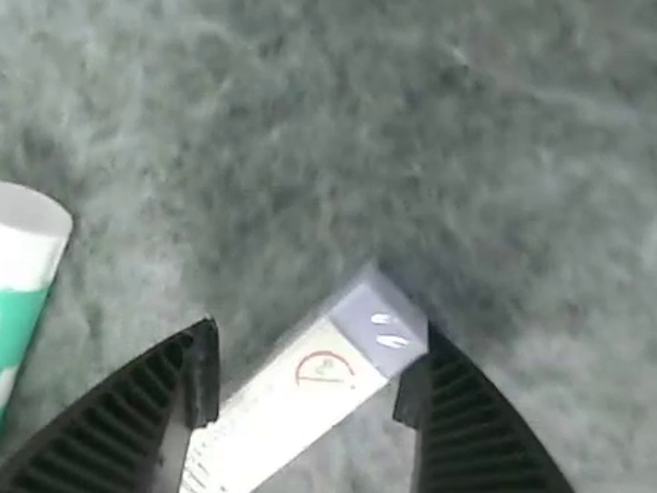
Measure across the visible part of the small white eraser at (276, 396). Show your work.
Actual size ≈ 1.7 cm
Edges: (256, 372), (313, 441)
Size in the image = √((313 − 256)² + (441 − 372)²) = 89 px
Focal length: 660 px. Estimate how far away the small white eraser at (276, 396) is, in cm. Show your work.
Depth = focal length × actual size ÷ size in the image = 660 × 1.7 ÷ 89 = 12.6 cm
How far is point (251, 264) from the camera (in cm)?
12.7
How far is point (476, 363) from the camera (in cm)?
12.3
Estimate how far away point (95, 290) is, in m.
0.14
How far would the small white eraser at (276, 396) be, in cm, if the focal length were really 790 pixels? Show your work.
Depth = focal length × actual size ÷ size in the image = 790 × 1.7 ÷ 89 = 15.1 cm
